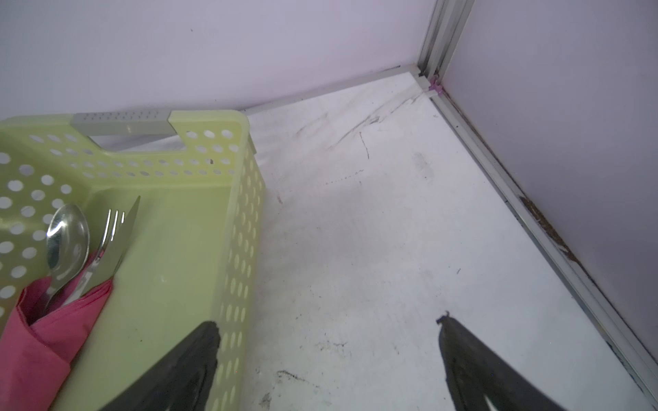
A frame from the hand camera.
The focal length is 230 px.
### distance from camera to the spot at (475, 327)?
Roughly 18.3 cm

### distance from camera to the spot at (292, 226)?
Roughly 22.2 cm

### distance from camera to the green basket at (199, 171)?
Roughly 22.5 cm

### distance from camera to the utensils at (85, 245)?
Roughly 21.0 cm

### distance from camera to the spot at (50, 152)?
Roughly 20.3 cm

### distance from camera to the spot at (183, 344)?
Roughly 7.8 cm

